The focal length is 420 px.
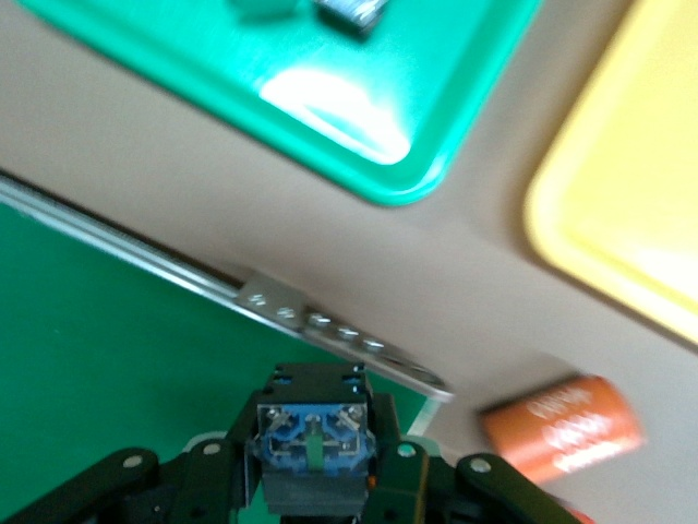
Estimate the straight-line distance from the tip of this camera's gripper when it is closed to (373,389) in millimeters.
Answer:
46

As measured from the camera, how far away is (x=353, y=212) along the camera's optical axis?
0.840 feet

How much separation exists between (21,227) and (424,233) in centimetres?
20.4

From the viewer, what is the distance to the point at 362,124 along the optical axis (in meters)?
0.246

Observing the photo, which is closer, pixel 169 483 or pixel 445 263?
pixel 169 483

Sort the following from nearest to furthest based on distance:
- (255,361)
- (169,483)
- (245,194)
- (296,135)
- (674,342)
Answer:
(169,483) < (255,361) < (296,135) < (245,194) < (674,342)

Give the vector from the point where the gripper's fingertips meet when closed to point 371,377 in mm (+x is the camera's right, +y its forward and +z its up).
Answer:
(20, 39, 5)

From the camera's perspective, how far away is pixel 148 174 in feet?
0.809

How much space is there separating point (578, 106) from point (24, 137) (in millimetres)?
311

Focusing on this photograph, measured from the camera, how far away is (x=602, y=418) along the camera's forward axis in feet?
0.814

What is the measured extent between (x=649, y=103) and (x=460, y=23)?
0.408 ft

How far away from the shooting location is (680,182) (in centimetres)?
26.1

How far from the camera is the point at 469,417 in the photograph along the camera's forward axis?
0.935 feet

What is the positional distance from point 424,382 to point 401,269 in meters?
0.077

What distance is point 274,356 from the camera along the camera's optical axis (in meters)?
0.198

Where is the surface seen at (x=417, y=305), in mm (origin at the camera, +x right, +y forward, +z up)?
(41, 268, -26)

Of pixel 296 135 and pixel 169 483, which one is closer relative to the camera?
pixel 169 483

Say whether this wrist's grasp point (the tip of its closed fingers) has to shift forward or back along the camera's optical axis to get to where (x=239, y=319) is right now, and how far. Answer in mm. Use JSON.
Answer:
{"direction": "forward", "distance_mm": 30}

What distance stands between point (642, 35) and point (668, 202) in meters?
0.103

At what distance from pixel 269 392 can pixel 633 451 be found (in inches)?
11.49

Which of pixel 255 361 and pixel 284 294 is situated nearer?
pixel 255 361

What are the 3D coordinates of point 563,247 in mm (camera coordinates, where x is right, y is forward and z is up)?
(121, 239, 9)

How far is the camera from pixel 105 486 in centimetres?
10.0

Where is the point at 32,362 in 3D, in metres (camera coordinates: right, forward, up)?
(-0.146, 0.191, -0.045)

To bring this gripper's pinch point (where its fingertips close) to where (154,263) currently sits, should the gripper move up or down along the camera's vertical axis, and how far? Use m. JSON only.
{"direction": "up", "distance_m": 0.060}

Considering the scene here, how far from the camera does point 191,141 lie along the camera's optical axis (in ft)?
0.802

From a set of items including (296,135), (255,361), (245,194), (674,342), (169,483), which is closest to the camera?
(169,483)
